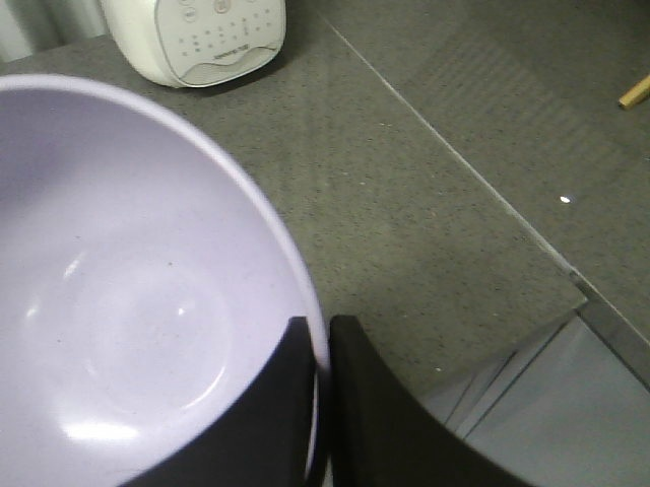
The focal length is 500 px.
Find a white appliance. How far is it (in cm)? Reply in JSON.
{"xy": [181, 43], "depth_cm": 56.4}
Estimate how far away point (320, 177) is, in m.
0.563
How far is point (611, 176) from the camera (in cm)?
54.5
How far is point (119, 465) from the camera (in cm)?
15.7
